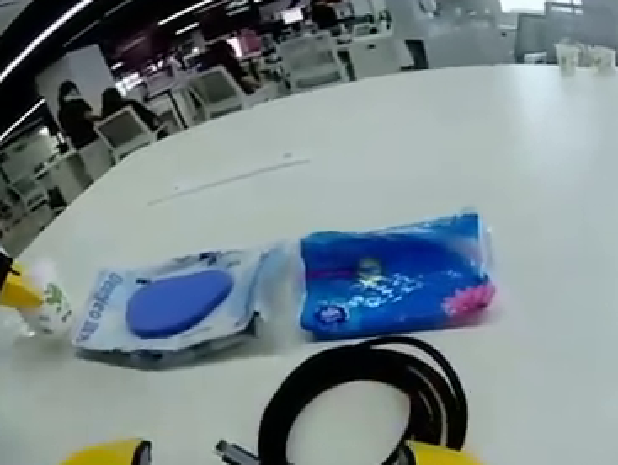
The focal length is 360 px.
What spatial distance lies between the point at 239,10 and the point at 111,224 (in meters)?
3.208

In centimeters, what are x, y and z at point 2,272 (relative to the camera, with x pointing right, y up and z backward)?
(-27.5, -2.3, -23.1)

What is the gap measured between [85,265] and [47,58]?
19.702ft

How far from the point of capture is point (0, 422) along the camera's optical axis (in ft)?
0.709

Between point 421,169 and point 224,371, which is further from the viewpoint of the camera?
point 421,169

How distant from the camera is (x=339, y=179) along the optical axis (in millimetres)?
422

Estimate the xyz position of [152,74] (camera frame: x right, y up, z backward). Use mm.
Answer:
(-1609, 1773, -3314)

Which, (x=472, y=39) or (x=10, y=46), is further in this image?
(x=10, y=46)

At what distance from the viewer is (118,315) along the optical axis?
30.0cm

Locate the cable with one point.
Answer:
(356, 428)

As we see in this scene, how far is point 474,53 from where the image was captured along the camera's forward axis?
5.560 ft

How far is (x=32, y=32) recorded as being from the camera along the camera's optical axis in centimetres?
305.8

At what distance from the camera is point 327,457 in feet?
0.505

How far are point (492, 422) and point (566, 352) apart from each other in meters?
0.067

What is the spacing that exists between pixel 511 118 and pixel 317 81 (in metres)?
2.615

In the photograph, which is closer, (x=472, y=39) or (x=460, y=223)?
(x=460, y=223)

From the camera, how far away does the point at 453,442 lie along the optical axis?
5.40 inches

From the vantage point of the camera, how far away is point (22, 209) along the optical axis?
4.046m
